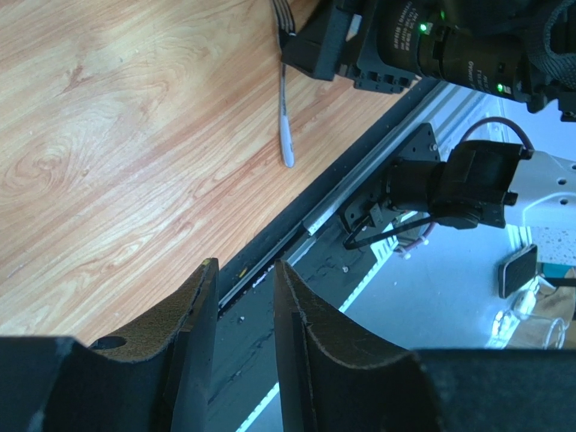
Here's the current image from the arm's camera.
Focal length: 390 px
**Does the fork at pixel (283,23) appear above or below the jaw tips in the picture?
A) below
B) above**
B

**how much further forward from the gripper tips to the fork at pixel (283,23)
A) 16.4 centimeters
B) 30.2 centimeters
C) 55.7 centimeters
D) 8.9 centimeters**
B

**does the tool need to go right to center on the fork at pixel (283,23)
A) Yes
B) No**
A

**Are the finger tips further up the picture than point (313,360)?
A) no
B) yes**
B

